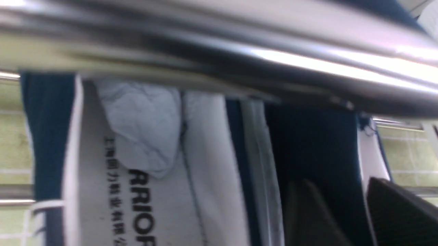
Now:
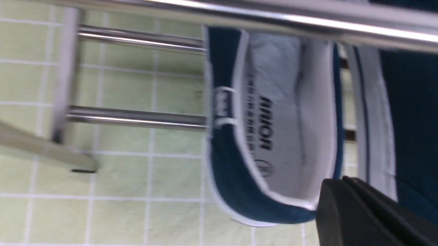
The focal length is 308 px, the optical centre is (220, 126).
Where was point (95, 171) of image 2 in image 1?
out of view
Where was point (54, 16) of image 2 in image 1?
out of view
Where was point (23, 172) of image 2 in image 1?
out of view
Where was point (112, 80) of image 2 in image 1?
out of view
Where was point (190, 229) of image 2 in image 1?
out of view
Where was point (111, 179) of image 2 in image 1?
out of view
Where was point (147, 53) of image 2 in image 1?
out of view
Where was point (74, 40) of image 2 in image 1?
out of view
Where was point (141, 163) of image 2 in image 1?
out of view
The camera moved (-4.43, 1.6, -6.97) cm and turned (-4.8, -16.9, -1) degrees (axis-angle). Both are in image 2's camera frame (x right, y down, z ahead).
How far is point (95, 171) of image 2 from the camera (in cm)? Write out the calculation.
Match in image 1: out of view, so can't triangulate
Depth by eye ≈ 27.0 cm
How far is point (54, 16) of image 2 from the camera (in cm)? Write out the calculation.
Match in image 1: out of view, so can't triangulate
Depth by eye ≈ 29.3 cm
